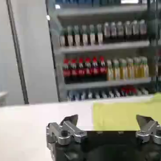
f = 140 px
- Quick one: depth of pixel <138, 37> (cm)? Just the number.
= 136.8
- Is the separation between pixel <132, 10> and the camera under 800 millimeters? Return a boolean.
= false
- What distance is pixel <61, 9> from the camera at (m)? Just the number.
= 1.385
